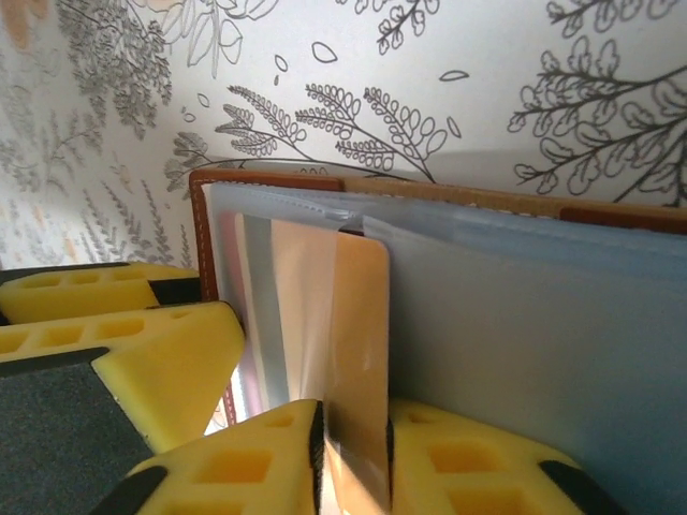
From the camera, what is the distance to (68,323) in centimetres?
9.9

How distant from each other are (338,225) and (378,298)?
0.016 meters

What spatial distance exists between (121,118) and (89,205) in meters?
0.076

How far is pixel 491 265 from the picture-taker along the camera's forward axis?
2.51 inches

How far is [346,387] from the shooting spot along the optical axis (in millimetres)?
83

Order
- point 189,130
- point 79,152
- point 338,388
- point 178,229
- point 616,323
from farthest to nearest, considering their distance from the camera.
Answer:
point 79,152, point 178,229, point 189,130, point 338,388, point 616,323

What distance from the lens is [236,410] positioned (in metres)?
0.147

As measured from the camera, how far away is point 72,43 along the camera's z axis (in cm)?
16.4

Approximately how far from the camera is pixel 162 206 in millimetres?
153

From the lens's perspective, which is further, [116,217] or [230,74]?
[116,217]

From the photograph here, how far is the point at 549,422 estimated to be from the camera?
0.065 m

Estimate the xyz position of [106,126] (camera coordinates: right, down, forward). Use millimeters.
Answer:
(-96, -52, 165)

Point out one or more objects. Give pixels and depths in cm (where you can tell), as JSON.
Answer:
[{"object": "clear sleeve", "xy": [515, 333]}, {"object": "pale orange credit card", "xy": [360, 322], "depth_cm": 7.7}]

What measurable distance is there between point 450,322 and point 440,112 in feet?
0.117

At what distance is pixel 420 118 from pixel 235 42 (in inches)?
2.15

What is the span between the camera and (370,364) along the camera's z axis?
0.077m

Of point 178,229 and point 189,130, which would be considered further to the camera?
point 178,229

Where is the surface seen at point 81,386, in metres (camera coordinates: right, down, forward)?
(-0.053, 0.026, 0.082)
